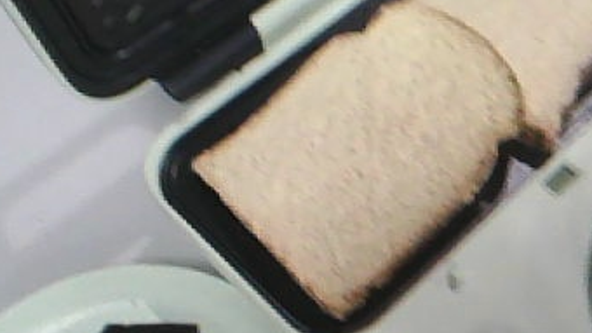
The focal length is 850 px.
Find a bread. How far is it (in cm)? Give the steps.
Pixel: (371, 147)
Edges: (263, 245), (483, 42)
Apparent size = √((483 − 263)² + (245 − 42)²) = 299 px
Real size ≈ 13.2 cm
Distance from the camera = focal length × real size / apparent size = 850 × 13.2 / 299 = 37.5 cm
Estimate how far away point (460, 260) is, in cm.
36.6
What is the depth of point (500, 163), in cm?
39.0
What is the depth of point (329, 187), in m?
0.371
